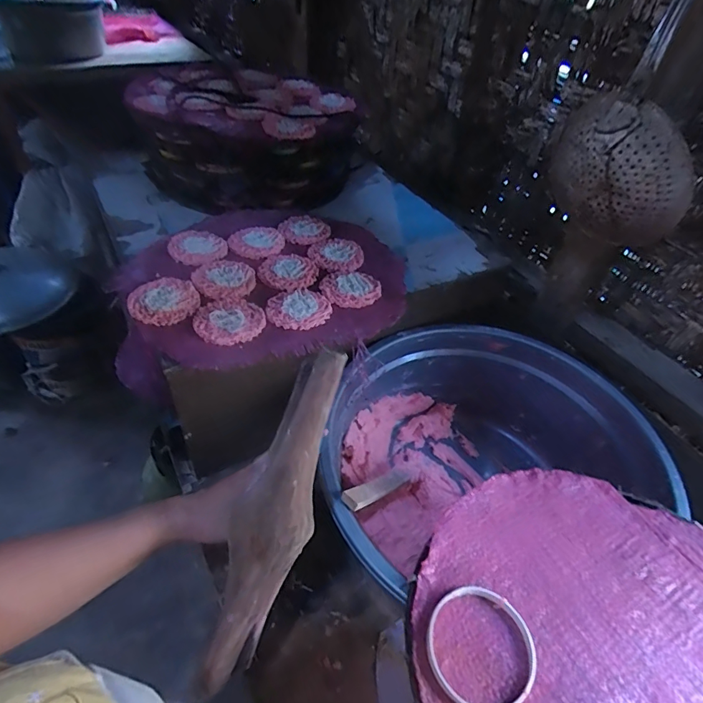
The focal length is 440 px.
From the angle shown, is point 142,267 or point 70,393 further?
point 70,393

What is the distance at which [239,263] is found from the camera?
24.04 inches

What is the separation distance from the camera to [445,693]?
0.345m

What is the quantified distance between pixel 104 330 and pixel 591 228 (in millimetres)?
1298

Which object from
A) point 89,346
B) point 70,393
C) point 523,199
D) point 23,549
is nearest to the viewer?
point 23,549

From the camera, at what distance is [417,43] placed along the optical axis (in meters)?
0.959

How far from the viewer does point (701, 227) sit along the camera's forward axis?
0.632 metres

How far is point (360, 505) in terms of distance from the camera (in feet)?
1.504

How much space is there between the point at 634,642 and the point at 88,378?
1.601 m

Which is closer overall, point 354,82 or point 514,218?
point 514,218

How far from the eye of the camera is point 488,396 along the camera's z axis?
73.1 centimetres

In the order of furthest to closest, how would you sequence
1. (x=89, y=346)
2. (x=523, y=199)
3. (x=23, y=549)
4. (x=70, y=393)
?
(x=70, y=393), (x=89, y=346), (x=523, y=199), (x=23, y=549)

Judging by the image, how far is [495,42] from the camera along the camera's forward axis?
0.781 metres

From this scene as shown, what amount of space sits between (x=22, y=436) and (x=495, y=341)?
161.7 cm

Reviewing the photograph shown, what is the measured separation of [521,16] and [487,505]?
2.513ft

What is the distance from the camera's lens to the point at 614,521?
0.462m

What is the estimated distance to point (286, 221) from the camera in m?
0.708

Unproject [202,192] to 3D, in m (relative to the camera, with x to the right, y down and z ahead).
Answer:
(-0.236, -0.252, 0.705)

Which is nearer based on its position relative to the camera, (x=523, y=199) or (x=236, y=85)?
(x=236, y=85)

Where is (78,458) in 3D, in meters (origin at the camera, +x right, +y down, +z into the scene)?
(-0.942, 0.369, 1.536)

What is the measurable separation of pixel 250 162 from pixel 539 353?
51.0 cm

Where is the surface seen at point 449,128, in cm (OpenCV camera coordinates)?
(21.1, -48.3, 96.1)

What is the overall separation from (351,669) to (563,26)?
0.928 meters
